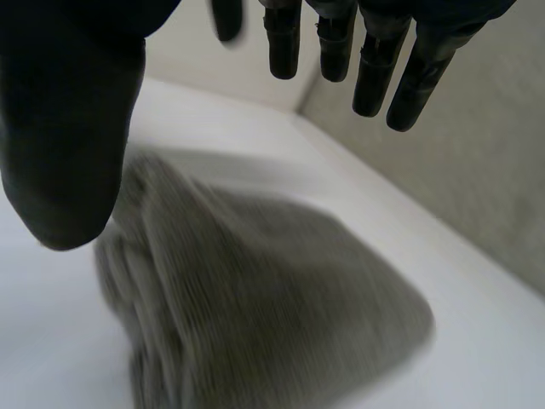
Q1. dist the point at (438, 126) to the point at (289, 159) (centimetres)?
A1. Around 32.8 centimetres.

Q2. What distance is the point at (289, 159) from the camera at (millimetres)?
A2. Around 620 millimetres.

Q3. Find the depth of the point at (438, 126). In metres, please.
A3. Around 0.688 metres.

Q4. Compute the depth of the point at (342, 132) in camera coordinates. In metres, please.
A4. Around 0.861 metres.

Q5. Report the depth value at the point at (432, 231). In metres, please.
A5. Around 0.614 metres.

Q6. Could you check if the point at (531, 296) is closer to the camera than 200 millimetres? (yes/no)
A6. No.

